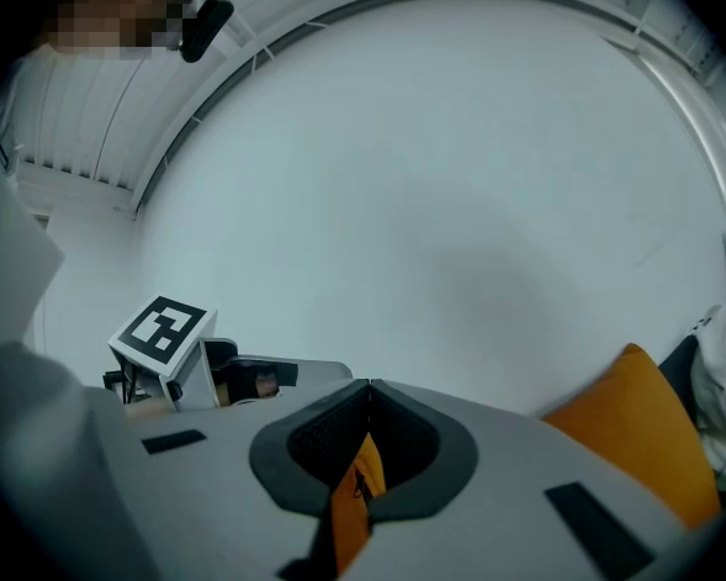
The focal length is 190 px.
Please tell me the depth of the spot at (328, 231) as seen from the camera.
42.4 centimetres
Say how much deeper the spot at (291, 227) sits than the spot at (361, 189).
6.4 centimetres
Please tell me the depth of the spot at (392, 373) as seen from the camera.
35.8 centimetres
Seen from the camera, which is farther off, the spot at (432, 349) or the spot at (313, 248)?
the spot at (313, 248)
